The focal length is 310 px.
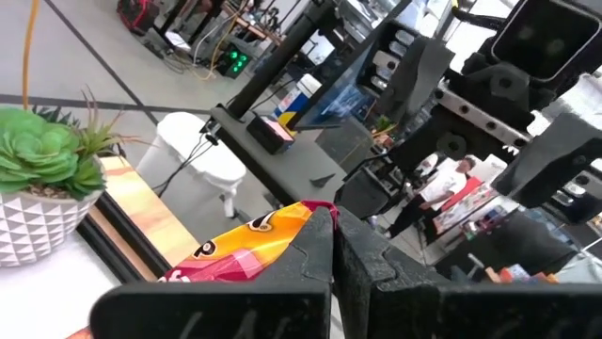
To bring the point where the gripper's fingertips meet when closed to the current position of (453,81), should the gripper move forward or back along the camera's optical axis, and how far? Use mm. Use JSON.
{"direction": "forward", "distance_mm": 98}

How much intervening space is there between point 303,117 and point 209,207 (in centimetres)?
90.4

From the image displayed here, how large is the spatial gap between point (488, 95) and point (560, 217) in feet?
0.302

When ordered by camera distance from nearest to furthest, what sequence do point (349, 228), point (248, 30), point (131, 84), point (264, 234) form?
point (349, 228) → point (264, 234) → point (131, 84) → point (248, 30)

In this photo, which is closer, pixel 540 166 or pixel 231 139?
pixel 540 166

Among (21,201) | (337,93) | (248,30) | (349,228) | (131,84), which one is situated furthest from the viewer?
(248,30)

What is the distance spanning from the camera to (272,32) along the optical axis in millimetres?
5078

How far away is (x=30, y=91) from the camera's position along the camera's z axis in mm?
1735

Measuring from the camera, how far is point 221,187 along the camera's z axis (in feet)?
4.407

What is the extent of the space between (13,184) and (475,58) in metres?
0.431

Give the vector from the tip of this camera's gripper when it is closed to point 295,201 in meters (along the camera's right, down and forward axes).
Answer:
(-0.030, 0.053, 0.662)

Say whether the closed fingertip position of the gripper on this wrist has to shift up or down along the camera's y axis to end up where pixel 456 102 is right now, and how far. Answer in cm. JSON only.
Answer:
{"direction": "up", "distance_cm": 6.7}

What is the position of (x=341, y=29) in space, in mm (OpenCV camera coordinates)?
(104, -385, 818)

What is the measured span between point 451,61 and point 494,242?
15.495ft

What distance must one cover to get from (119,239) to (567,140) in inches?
21.97

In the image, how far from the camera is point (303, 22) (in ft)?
2.555

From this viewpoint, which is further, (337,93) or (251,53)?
(251,53)

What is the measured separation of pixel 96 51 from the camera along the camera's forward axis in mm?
2558

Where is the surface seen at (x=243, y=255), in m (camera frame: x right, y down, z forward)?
(-0.022, 0.030, 0.110)

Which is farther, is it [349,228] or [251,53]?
[251,53]

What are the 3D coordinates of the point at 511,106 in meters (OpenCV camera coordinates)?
(0.135, -0.043, 0.196)

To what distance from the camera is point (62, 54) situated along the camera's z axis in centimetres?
220.0

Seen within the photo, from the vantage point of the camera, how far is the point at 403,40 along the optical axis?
22.0 centimetres

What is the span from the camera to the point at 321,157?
1176 millimetres

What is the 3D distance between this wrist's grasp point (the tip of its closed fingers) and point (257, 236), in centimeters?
2.9

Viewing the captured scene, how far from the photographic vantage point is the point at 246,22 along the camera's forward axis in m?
4.382

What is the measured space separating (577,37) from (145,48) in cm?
385.0
